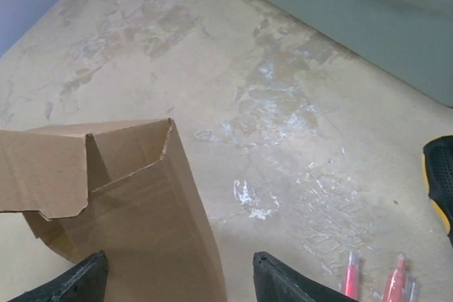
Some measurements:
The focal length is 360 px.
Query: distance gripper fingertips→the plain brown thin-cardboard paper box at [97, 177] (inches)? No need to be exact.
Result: 2
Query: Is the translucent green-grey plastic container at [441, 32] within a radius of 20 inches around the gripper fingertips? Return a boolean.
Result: true
